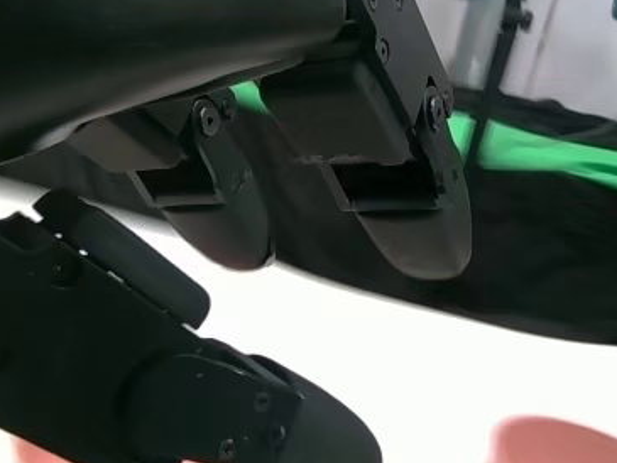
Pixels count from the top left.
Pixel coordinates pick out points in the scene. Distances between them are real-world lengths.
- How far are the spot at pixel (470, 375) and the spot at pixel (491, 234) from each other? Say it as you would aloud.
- Forty-two centimetres.
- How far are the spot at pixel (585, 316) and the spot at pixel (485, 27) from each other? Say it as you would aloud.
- One hundred seven centimetres.
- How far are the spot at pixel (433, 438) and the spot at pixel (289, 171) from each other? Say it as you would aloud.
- Fifty-one centimetres.
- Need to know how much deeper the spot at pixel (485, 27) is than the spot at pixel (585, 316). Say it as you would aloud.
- Eighty-five centimetres.
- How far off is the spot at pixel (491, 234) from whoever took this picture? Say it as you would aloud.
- Eighty-eight centimetres.
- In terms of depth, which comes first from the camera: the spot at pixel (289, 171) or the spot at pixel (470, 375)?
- The spot at pixel (470, 375).
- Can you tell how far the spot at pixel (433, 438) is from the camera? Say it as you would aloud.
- Forty centimetres.
